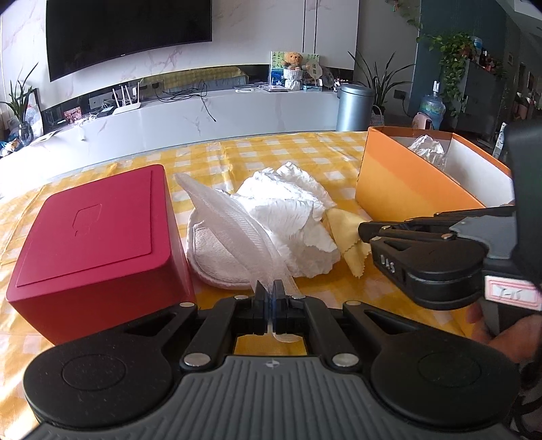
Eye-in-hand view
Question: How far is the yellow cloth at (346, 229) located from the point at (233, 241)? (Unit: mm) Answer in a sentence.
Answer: The yellow cloth at (346, 229) and the point at (233, 241) sit about 123mm from each other.

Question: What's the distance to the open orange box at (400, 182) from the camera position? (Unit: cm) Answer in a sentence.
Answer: The z-distance from the camera to the open orange box at (400, 182) is 26.2cm.

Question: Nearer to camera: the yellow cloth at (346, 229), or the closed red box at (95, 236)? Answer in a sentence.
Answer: Between the yellow cloth at (346, 229) and the closed red box at (95, 236), the one that comes first in depth is the closed red box.

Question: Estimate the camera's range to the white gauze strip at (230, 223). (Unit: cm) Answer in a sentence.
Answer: The depth of the white gauze strip at (230, 223) is 16.3cm.

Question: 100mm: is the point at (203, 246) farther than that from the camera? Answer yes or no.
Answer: Yes

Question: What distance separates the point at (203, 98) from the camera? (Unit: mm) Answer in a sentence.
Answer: The camera sees the point at (203, 98) at a depth of 1435mm.

